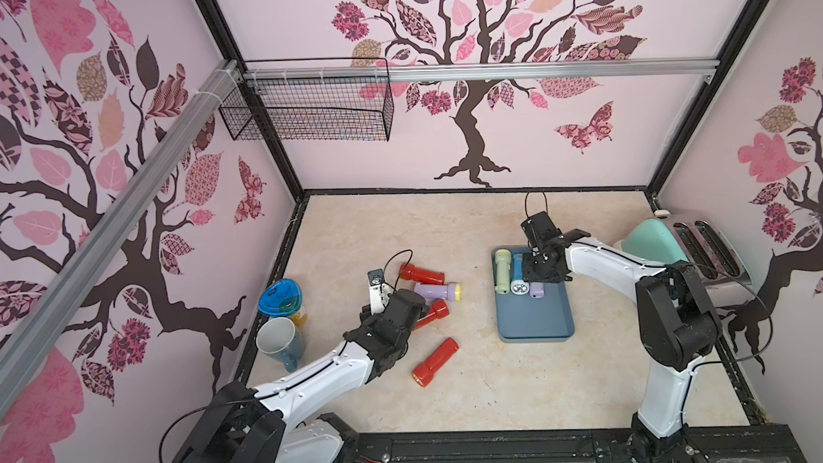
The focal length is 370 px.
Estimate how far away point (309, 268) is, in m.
1.06
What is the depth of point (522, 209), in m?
1.19
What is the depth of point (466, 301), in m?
0.98
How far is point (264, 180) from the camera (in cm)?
107.5
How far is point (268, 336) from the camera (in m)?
0.82
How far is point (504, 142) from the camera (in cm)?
116.5
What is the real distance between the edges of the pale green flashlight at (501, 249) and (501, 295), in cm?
12.4
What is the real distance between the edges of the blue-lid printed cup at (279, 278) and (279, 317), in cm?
9.1
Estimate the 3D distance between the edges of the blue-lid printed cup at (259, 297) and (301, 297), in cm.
10.3
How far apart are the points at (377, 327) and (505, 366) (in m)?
0.35
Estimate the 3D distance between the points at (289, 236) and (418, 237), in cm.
42.2
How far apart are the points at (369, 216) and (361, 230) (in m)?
0.06
